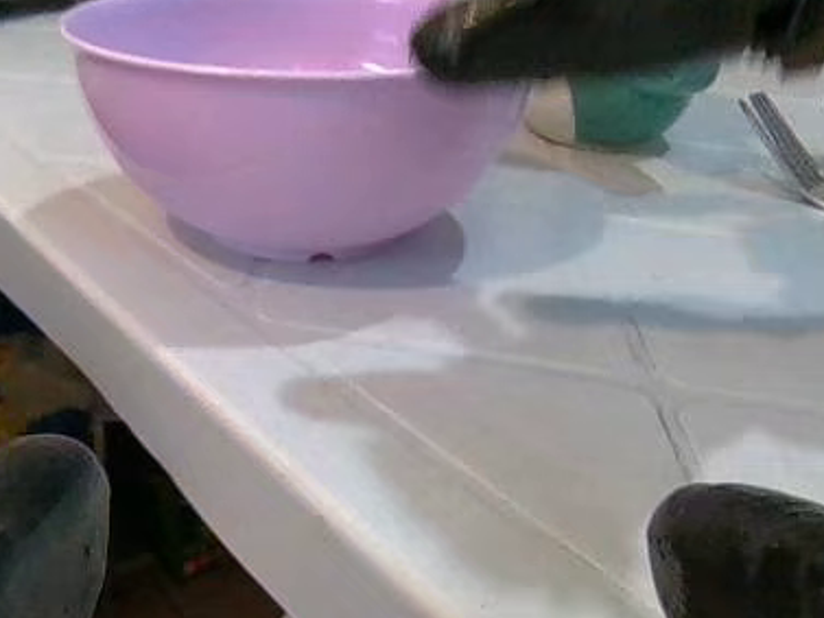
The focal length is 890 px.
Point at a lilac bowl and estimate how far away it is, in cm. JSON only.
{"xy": [267, 108], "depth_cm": 21.4}
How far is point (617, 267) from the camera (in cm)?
28.3
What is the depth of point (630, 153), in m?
0.37
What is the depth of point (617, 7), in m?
0.17
